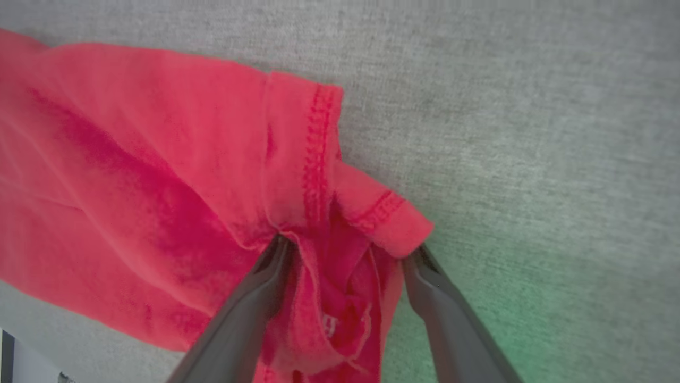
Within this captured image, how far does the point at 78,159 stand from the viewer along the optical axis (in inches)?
4.26

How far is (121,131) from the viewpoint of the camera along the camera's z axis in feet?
0.331

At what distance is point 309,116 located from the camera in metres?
0.078

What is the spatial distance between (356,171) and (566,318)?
81 mm

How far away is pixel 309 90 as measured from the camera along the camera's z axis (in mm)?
77

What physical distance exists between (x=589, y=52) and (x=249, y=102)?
10.6cm

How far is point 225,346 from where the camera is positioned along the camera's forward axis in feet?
0.193

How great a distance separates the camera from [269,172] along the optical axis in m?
0.079

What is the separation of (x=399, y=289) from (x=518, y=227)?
0.141 feet

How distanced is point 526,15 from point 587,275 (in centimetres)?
8.4

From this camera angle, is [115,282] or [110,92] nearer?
[110,92]

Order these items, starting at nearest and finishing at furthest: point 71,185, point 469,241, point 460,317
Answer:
point 460,317
point 469,241
point 71,185

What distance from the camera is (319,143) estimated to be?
77mm

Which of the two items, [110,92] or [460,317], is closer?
[460,317]

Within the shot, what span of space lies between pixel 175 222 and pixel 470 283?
113mm

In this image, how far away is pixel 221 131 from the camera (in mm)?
85

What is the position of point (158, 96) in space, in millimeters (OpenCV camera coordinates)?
(-65, -34, 91)

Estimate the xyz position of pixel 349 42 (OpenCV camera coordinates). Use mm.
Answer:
(4, -54, 94)

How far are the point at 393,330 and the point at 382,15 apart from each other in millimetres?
113

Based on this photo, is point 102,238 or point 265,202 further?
point 102,238

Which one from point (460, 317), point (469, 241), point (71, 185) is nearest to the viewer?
point (460, 317)

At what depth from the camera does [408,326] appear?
0.304 feet

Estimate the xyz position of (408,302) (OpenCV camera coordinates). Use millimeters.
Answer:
(24, 39, 92)
